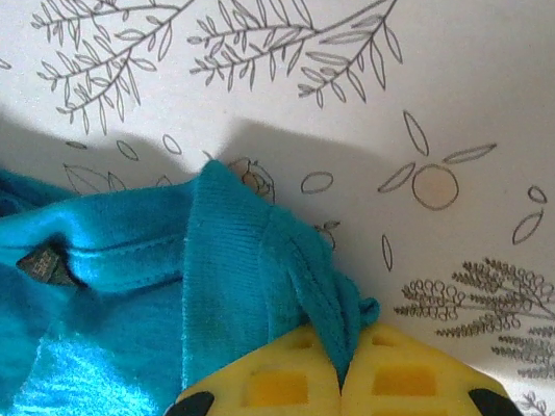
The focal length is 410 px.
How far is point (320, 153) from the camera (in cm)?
8.7
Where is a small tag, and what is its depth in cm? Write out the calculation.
Pixel: (44, 263)
Edge pixels: (30, 253), (69, 285)
Apparent span = √((69 - 30)² + (285 - 253)²) = 50 px
True span ≈ 1.3 cm
Distance from the camera = focal length × true span / apparent span = 410 × 1.3 / 50 = 10.7 cm
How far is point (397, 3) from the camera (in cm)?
7.3
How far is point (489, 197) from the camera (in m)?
0.08
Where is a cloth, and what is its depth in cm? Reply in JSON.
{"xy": [197, 273], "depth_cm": 8.8}
